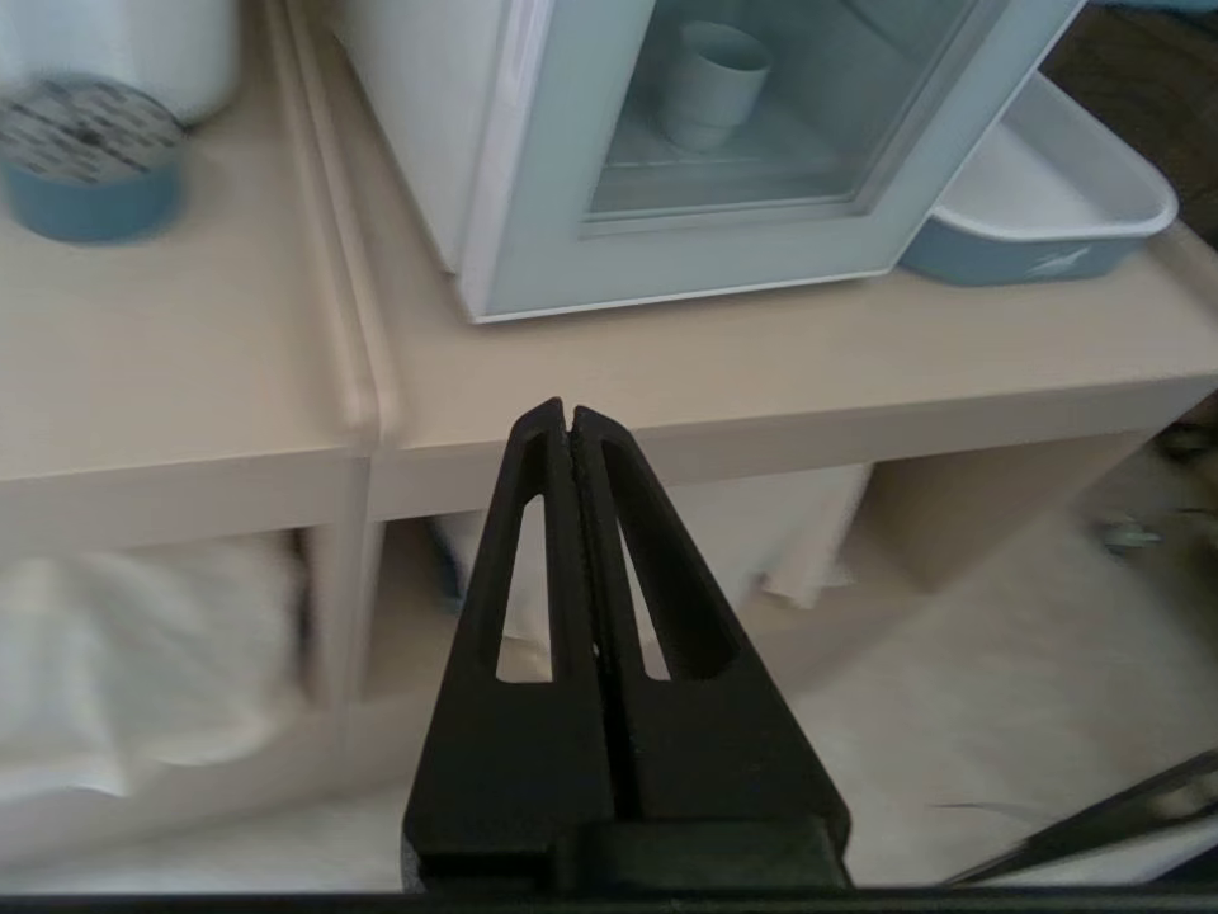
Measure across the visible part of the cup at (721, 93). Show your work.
Actual span: about 7.1 cm
Edge pixels: (666, 76), (754, 103)
Span in pixels = sqrt((754 - 666)^2 + (103 - 76)^2) = 92 px
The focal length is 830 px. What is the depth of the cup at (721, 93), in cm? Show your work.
Distance = focal length * actual span / span in pixels = 830 * 7.1 / 92 = 64.1 cm
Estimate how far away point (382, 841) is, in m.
1.207
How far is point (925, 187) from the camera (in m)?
0.624
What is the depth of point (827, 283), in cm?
70.5
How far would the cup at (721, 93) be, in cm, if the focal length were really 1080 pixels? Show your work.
Distance = focal length * actual span / span in pixels = 1080 * 7.1 / 92 = 83.3 cm
